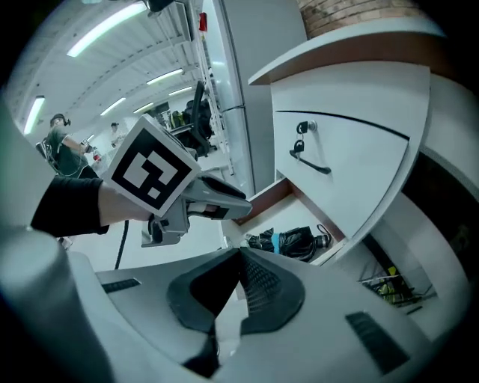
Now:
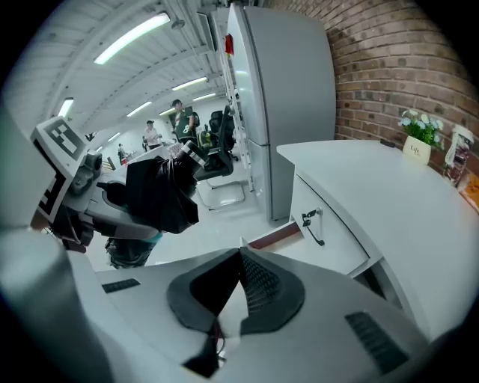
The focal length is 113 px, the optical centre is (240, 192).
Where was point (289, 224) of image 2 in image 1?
[276, 183]
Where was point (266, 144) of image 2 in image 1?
[240, 106]
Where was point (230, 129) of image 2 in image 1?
[206, 116]
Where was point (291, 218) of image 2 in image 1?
[277, 175]
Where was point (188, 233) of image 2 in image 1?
hidden
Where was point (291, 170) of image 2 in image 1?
[271, 137]
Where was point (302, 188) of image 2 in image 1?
[284, 120]
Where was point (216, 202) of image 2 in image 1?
hidden
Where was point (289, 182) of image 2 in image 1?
[270, 151]
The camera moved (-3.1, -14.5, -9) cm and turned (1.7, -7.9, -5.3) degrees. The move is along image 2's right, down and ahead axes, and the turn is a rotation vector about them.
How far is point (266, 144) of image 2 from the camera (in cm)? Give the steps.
Same point in image 1: (240, 106)
Lens distortion: too large to triangulate
Estimated depth: about 58.3 cm
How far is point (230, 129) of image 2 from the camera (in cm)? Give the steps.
Same point in image 1: (206, 116)
Lens distortion: too large to triangulate
Estimated depth: about 208.2 cm
